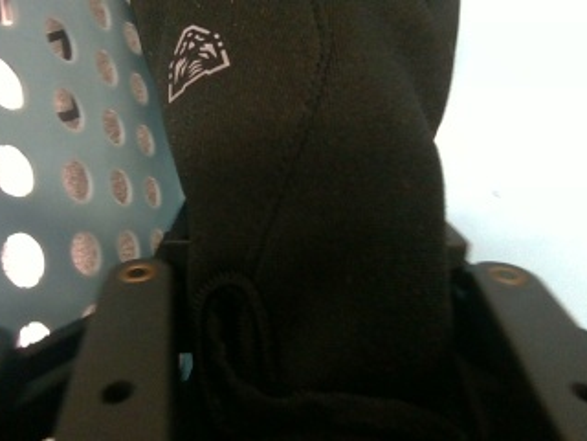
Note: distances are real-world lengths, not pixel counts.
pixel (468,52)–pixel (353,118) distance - 8 centimetres
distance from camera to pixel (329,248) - 7 centimetres
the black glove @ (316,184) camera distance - 7 centimetres
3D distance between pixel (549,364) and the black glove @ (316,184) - 4 centimetres
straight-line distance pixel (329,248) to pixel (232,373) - 3 centimetres
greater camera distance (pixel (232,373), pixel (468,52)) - Pixel (468,52)
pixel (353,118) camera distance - 6 centimetres
